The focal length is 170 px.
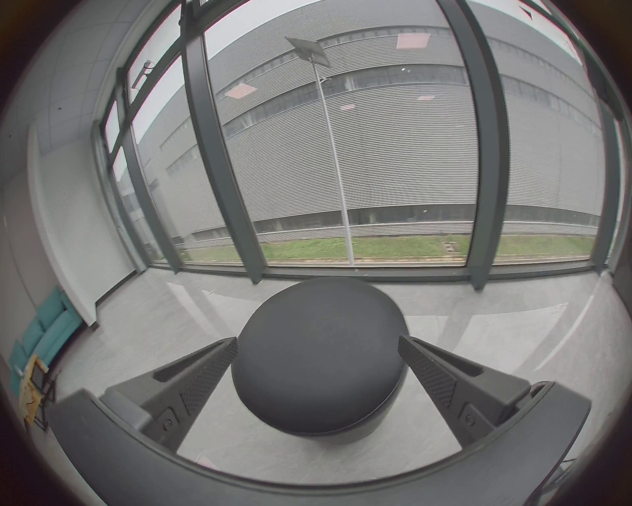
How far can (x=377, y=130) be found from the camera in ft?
2.012

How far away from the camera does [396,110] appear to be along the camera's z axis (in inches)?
21.62

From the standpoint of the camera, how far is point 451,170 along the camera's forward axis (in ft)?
1.915

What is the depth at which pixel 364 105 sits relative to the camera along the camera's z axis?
57.9 centimetres

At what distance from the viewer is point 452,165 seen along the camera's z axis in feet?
1.883
